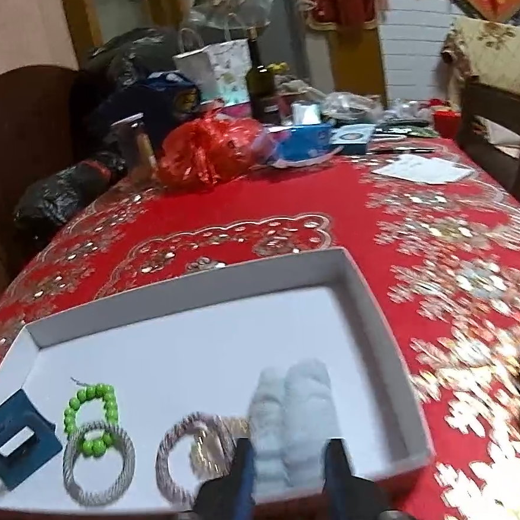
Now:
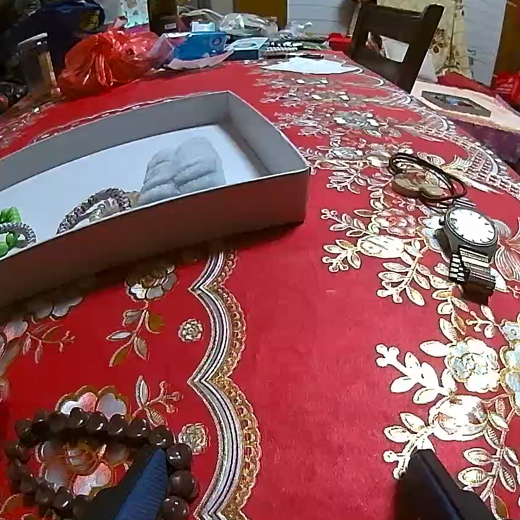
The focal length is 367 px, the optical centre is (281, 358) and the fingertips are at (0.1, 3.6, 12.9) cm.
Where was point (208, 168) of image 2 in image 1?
[322, 451]
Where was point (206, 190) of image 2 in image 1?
[317, 492]
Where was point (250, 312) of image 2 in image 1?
out of view
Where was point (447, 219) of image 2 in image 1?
out of view
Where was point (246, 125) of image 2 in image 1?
[365, 314]
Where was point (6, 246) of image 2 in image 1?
[103, 446]
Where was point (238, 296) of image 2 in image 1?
out of view
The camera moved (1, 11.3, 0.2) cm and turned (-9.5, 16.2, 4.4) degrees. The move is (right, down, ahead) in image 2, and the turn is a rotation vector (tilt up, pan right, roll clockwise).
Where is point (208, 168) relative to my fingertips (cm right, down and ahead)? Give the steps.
In image 1: (322, 451)
Lens distortion: too large to triangulate
Depth ≈ 16.8 cm
Right of the camera ≈ -3.8 cm
Down from the camera ≈ -9.7 cm
From the fingertips = (right, down, depth) − fingertips = (-3.8, -9.7, 16.8) − (0.1, 3.6, 12.9) = (-3.9, -13.3, 3.9) cm
Between the fingers? no
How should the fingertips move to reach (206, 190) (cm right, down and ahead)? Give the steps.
In image 1: (317, 492)
Lens distortion: too large to triangulate
Depth ≈ 16.2 cm
Right of the camera ≈ -3.7 cm
Down from the camera ≈ -8.2 cm
From the fingertips = (right, down, depth) − fingertips = (-3.7, -8.2, 16.2) − (0.1, 3.6, 12.9) = (-3.8, -11.8, 3.3) cm
Between the fingers? no
